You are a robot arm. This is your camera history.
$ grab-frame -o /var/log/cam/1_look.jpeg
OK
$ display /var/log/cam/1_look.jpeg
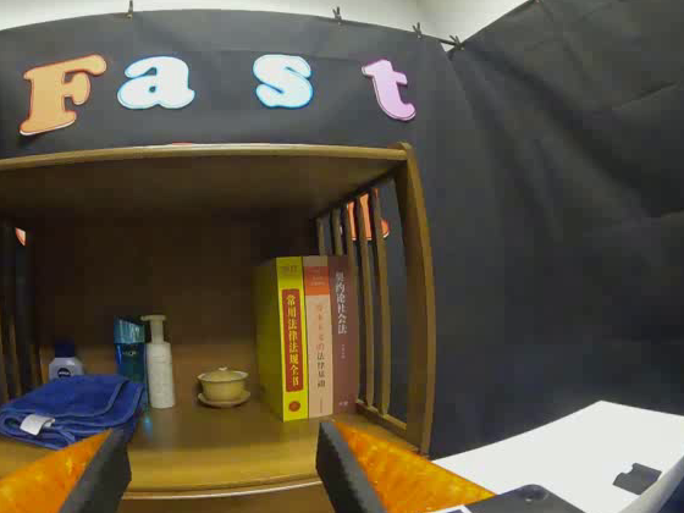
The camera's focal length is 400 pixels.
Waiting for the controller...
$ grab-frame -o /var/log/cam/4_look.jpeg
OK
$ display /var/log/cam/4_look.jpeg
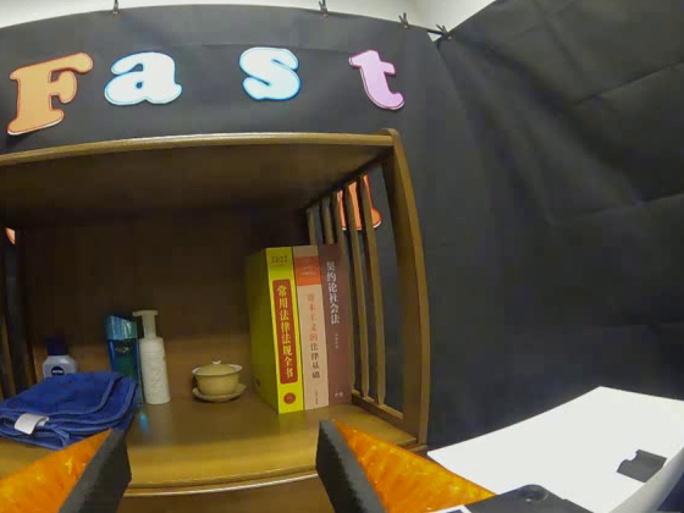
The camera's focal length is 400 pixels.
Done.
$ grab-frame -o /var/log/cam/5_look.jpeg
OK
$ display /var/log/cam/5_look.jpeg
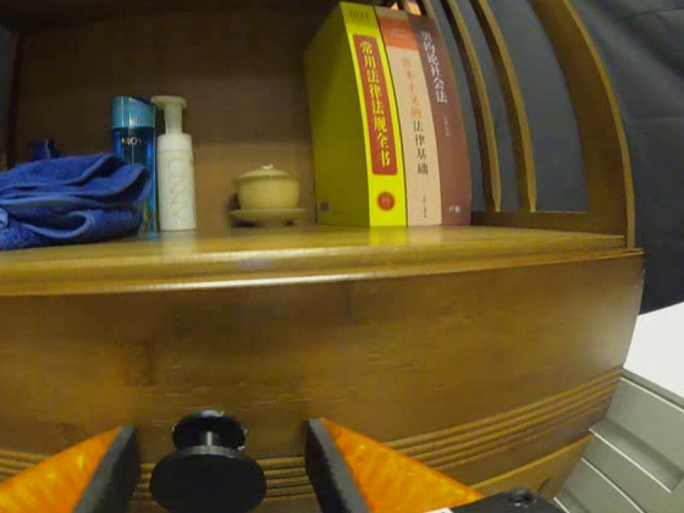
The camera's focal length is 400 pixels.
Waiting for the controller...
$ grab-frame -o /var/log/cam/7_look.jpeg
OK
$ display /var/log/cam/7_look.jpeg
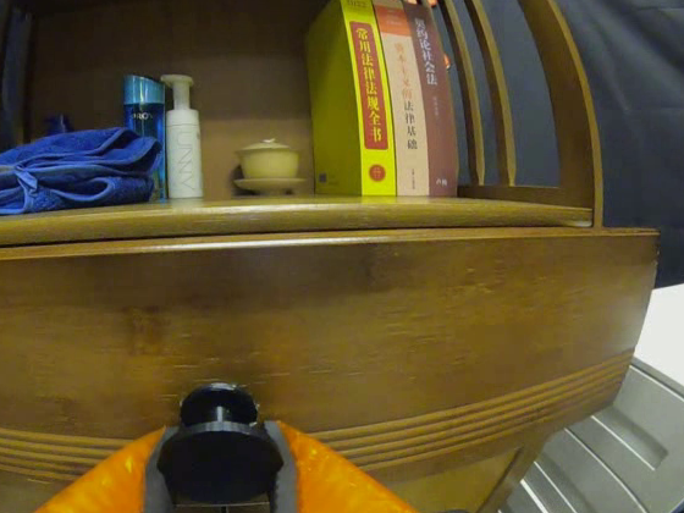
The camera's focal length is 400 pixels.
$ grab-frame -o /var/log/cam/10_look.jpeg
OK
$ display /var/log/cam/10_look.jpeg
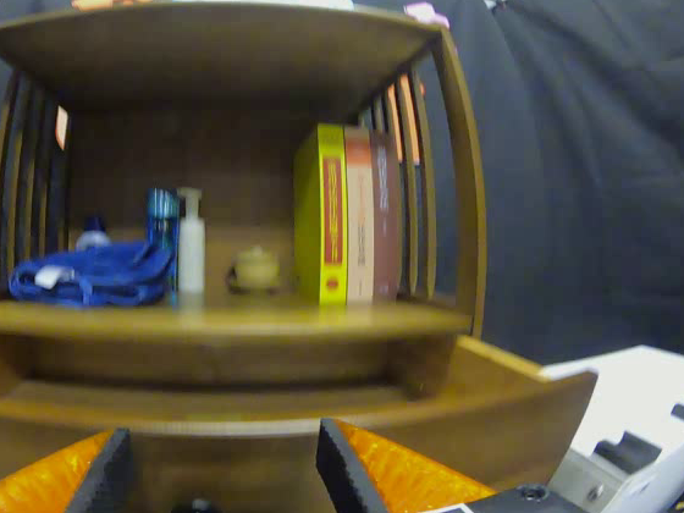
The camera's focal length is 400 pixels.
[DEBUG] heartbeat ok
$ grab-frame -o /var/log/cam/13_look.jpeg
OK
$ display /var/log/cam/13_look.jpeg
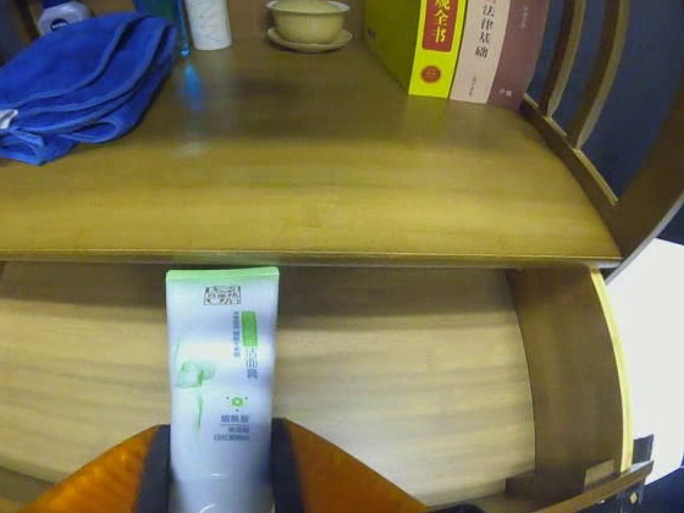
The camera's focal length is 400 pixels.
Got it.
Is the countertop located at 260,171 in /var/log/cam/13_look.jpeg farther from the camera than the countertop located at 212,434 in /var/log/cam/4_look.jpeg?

No

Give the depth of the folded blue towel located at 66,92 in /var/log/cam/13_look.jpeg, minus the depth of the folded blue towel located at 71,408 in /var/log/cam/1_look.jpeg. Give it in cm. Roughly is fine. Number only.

-19

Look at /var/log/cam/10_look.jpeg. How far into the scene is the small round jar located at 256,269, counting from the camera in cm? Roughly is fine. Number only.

66

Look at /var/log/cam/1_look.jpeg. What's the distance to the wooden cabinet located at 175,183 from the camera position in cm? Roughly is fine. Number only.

49

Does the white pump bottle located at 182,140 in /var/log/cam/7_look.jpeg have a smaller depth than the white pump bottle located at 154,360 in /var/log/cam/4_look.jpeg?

Yes

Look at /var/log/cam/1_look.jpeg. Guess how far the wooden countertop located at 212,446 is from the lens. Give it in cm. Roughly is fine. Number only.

47

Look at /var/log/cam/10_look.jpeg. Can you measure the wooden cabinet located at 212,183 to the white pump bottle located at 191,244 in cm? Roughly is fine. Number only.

15

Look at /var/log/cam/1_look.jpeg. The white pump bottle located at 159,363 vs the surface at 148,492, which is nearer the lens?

surface at 148,492

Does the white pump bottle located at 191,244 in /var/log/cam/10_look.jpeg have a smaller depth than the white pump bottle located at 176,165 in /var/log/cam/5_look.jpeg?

No

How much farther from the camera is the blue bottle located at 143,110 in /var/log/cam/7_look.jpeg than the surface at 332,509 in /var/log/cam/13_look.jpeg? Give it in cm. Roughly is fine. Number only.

36

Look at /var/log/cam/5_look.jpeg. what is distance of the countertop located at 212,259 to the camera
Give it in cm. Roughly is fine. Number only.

16

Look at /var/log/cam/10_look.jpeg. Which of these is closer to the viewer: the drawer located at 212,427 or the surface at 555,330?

drawer located at 212,427

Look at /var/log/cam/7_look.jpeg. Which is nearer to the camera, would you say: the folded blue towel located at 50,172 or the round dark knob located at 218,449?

round dark knob

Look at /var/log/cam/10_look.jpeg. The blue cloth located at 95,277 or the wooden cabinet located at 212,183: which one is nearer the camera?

blue cloth

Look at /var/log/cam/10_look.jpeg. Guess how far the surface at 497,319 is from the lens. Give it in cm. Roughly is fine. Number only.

128

